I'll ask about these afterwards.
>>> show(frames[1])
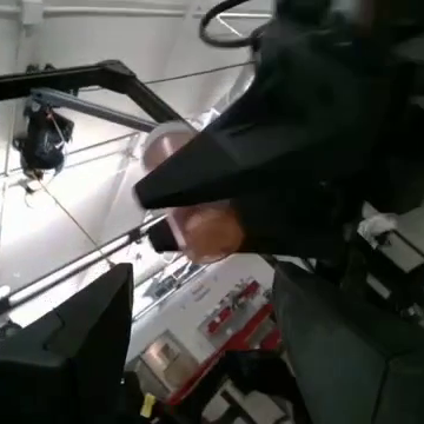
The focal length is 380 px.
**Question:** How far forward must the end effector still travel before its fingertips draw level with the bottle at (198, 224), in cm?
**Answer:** 3 cm

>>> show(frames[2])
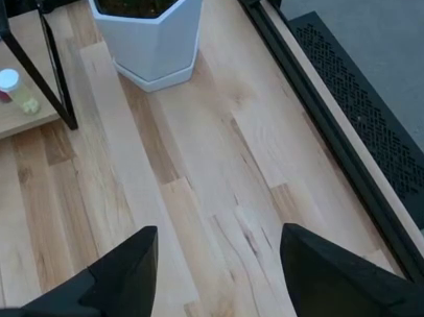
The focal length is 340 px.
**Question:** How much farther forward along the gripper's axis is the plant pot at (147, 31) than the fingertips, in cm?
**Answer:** 32 cm

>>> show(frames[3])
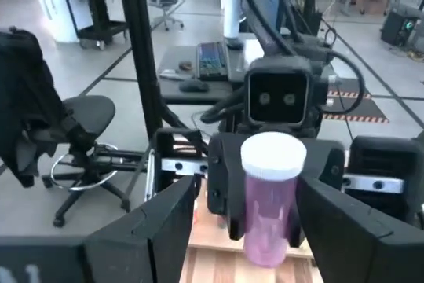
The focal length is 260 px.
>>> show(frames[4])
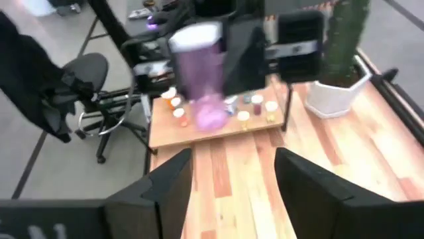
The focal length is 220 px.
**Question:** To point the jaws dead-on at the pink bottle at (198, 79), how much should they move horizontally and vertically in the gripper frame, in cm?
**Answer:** 2 cm left and 3 cm up

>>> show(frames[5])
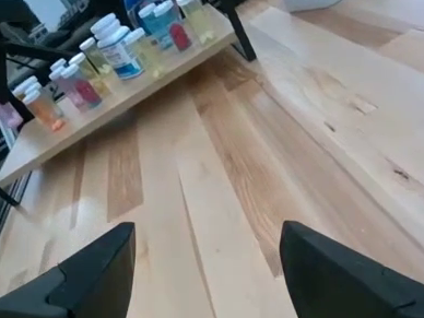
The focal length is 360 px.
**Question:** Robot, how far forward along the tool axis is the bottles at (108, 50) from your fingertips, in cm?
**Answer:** 43 cm

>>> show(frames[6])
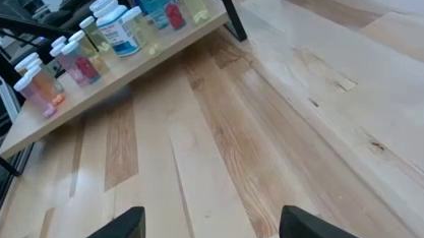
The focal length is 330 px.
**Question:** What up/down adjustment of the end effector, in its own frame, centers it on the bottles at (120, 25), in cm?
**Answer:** 8 cm up

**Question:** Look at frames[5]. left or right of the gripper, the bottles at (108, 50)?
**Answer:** left

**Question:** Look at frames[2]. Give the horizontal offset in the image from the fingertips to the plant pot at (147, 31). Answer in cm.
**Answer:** 6 cm left

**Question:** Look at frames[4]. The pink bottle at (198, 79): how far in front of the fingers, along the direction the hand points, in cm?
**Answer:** 4 cm

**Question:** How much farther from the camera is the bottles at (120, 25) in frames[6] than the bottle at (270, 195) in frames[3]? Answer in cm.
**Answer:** 37 cm

